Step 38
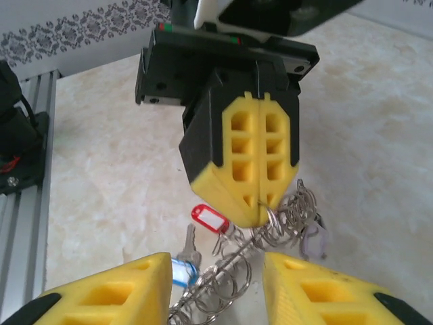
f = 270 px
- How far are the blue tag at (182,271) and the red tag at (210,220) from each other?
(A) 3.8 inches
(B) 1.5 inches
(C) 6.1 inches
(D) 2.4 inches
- D
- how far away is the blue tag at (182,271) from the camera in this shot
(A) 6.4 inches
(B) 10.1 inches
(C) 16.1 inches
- B
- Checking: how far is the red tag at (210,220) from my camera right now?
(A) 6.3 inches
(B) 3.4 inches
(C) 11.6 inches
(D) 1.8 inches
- C
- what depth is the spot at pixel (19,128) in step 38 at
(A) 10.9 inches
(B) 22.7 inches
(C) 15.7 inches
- C
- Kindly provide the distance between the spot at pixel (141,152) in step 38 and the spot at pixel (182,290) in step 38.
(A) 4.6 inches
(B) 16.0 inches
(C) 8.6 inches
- C
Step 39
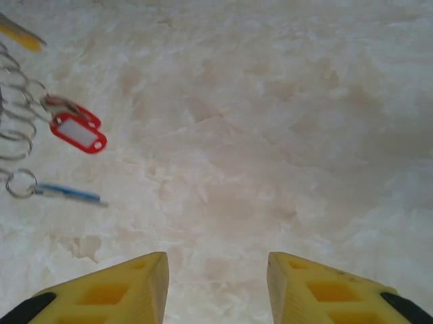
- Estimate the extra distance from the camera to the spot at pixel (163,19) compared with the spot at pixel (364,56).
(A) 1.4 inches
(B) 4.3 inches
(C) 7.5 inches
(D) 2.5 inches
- B
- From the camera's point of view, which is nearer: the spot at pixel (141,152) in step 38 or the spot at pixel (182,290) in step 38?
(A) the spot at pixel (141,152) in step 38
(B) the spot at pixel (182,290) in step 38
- B
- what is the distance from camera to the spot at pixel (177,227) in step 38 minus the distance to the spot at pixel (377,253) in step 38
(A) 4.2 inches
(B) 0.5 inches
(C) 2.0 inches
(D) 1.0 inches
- C
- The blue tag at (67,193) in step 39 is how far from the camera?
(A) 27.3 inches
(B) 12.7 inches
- B
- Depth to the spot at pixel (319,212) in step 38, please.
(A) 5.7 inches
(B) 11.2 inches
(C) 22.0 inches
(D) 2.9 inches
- B
